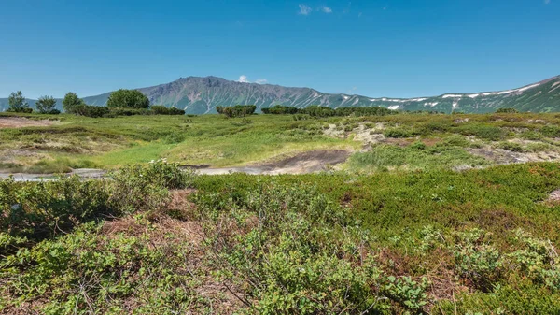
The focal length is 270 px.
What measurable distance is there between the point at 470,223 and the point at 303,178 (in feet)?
23.7

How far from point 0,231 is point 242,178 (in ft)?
27.5

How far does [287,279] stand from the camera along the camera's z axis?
377 cm

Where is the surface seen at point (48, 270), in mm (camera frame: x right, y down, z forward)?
(-3773, 1837, 4438)

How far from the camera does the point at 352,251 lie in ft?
17.3

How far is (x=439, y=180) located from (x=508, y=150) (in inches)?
735

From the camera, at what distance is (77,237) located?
16.7ft

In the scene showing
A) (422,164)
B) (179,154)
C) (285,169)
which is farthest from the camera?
(179,154)

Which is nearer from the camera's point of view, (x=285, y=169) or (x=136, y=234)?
(x=136, y=234)

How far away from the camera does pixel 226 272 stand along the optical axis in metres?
4.26

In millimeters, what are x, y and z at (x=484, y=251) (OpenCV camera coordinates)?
(3617, 1664, 4816)

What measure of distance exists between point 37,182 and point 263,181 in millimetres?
7414

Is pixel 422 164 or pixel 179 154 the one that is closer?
pixel 422 164

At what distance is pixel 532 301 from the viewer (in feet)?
12.4

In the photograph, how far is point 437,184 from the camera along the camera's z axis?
1120cm

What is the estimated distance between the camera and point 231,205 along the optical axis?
336 inches

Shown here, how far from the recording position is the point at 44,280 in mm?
4516

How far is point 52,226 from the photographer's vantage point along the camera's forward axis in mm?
6742

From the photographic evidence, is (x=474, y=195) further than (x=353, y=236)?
Yes

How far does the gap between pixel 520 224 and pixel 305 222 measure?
19.3 ft

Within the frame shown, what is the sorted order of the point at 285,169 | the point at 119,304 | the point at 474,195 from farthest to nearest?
the point at 285,169 → the point at 474,195 → the point at 119,304

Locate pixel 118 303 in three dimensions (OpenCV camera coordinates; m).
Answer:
(-2.42, 2.18, 4.08)

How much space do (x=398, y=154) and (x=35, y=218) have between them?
22.8m
